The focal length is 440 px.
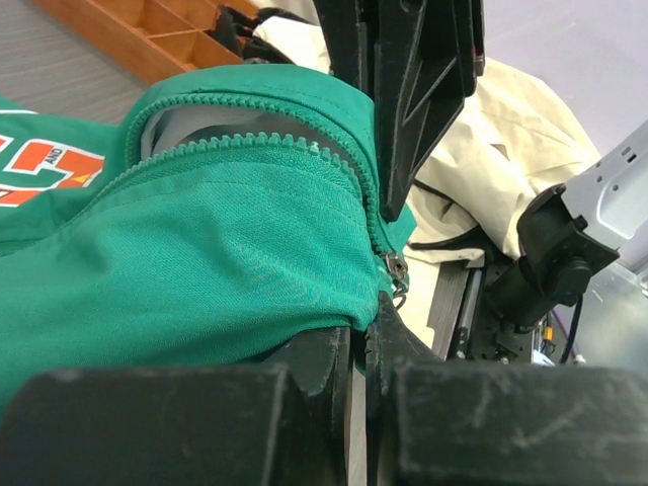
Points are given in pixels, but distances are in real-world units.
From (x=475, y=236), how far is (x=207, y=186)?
467mm

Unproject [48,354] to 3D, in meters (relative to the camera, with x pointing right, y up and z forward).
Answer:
(-0.059, -0.024, 0.099)

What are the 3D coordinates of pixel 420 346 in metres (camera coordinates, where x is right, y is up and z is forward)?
(0.021, -0.022, 0.091)

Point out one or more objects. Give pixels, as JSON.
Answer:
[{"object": "small metal zipper slider", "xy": [395, 271]}]

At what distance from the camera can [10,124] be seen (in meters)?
0.316

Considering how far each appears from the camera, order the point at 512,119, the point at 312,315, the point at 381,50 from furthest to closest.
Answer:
the point at 512,119 → the point at 381,50 → the point at 312,315

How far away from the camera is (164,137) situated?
13.4cm

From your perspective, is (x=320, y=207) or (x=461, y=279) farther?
(x=461, y=279)

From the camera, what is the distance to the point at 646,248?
0.657 meters

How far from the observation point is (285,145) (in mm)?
113

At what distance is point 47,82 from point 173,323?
0.476m

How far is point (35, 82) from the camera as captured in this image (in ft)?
1.497

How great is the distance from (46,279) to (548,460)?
11.2 centimetres

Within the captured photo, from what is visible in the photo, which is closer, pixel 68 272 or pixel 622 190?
pixel 68 272

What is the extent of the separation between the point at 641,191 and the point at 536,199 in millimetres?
93

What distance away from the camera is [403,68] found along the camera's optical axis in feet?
0.525

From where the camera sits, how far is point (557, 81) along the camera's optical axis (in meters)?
0.613

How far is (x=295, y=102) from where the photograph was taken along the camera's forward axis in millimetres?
126
